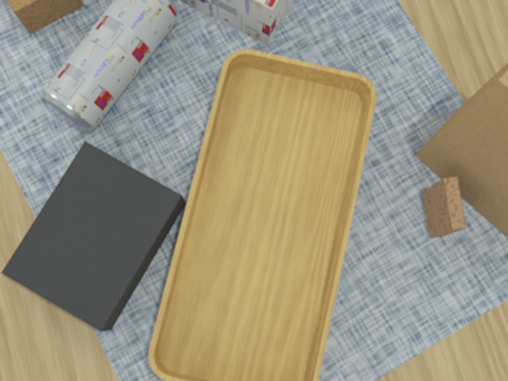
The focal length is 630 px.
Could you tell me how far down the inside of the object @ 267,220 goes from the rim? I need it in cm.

3 centimeters.

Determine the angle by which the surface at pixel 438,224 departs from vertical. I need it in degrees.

0°.

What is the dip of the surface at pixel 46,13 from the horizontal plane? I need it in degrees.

90°.

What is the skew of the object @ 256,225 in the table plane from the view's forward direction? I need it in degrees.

8°.

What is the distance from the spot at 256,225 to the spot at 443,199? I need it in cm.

16 centimeters.

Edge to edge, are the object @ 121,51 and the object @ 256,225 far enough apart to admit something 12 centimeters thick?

Nope.

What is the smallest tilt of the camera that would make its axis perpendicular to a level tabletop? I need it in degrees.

11°.

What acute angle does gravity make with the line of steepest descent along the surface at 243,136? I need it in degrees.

90°.

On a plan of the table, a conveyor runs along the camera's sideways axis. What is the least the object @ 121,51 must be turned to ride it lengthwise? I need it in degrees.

56°.

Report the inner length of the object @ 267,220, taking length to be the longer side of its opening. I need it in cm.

28 centimeters.

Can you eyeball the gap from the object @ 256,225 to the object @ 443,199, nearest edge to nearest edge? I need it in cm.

6 centimeters.

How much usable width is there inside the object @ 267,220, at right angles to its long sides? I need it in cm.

13 centimeters.

